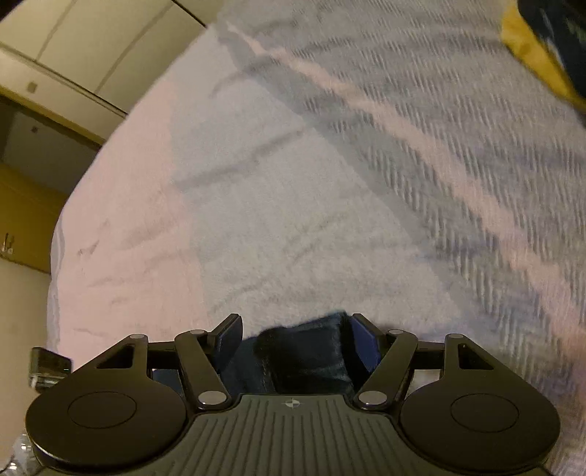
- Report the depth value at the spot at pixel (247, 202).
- The spot at pixel (247, 202) has a depth from the camera of 12.7 in.
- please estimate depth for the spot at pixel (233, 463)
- The distance between the lens and the spot at pixel (233, 463) is 1.5 in.
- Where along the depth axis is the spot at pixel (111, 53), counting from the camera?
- The spot at pixel (111, 53) is at a depth of 46.3 in.
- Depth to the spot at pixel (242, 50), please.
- The camera is separated from the spot at pixel (242, 50) by 17.7 in.
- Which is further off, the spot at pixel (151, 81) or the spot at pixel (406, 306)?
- Out of the spot at pixel (151, 81) and the spot at pixel (406, 306), the one further from the camera is the spot at pixel (151, 81).
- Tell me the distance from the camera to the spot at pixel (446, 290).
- The depth of the spot at pixel (446, 290) is 6.3 in.
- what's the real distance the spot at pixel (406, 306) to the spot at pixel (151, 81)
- distance from the spot at pixel (406, 306) to the spot at pixel (151, 81) is roughly 82.1 in
